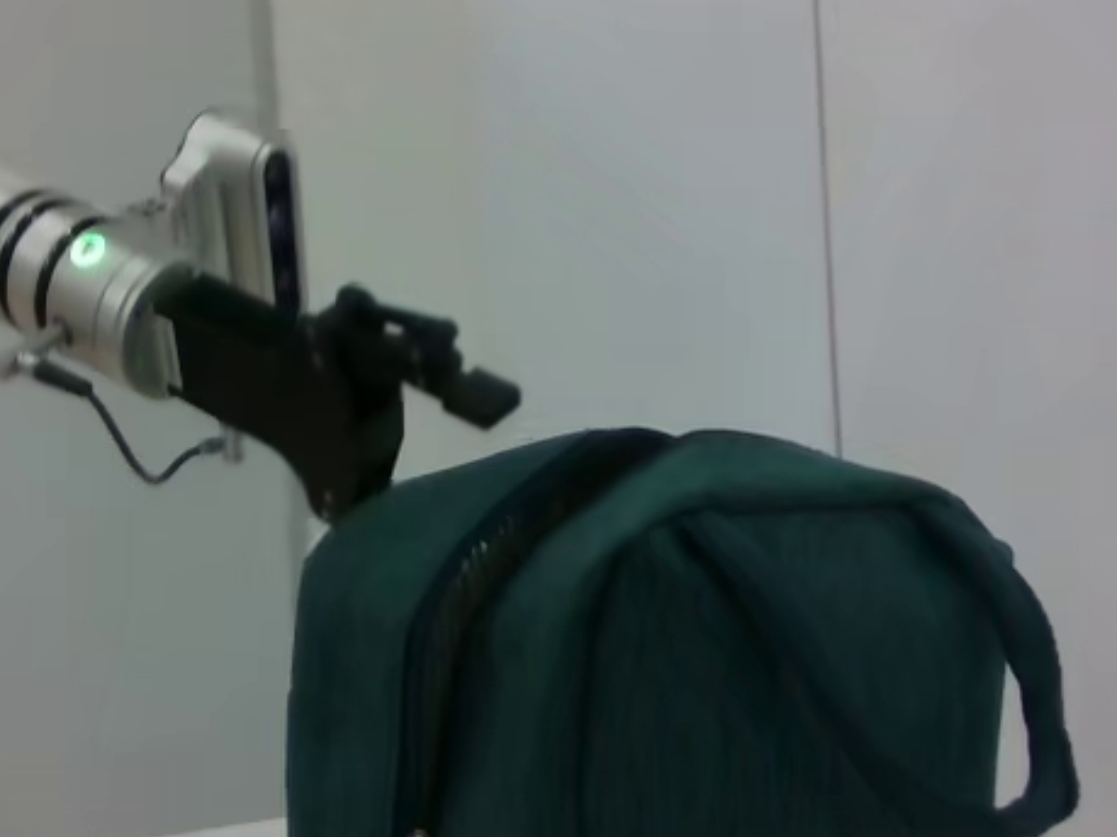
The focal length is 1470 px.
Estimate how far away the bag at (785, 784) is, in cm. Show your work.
True size ≈ 21.4 cm
Edges: (285, 784), (1076, 784)
Apparent size = 1076 − 285 = 791 px
Distance = focal length × true size / apparent size = 1470 × 21.4 / 791 = 39.8 cm
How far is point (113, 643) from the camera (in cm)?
137.2
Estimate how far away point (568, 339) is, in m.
0.927
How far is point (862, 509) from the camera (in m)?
0.404
